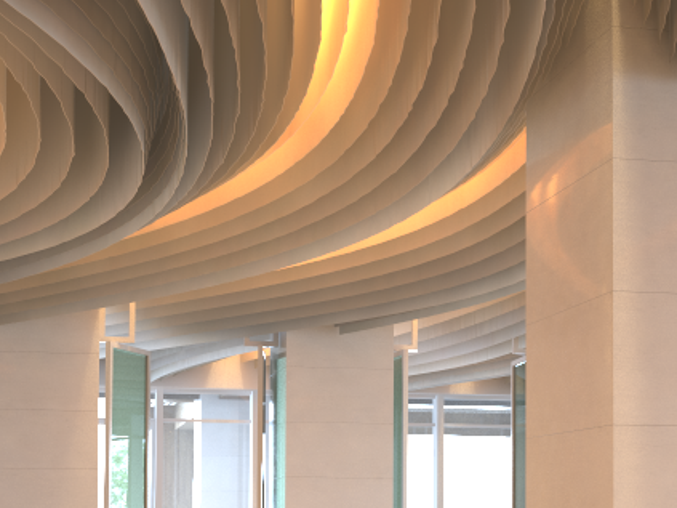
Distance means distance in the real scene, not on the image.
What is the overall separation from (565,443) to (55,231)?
17.1ft

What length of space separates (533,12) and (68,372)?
10318 mm

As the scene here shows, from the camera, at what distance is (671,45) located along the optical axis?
682 centimetres

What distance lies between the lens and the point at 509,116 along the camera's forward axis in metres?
7.49

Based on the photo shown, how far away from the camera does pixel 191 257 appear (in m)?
12.7

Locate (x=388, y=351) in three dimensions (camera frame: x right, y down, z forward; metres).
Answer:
(0.57, 1.12, 16.31)

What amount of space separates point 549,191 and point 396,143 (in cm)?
191

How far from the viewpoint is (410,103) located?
8284 mm

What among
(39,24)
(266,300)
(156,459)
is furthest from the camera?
(156,459)

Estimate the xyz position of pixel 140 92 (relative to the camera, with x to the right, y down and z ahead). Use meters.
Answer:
(-1.06, -0.85, 7.81)

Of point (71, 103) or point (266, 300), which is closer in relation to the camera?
point (71, 103)

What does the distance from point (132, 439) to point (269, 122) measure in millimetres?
8120

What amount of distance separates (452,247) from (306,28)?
435 cm

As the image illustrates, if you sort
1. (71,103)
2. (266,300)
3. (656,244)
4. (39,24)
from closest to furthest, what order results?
(39,24)
(656,244)
(71,103)
(266,300)

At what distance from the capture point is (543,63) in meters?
7.29

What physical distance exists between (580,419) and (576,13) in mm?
1943

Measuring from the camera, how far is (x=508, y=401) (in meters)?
24.5

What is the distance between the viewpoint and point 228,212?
461 inches

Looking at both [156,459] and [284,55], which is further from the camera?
[156,459]

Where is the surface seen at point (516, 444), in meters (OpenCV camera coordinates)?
(2.22, 2.36, 17.56)

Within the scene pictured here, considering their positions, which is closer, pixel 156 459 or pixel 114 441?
pixel 114 441

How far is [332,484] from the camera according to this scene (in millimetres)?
15898

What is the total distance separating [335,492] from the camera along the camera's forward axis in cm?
1590
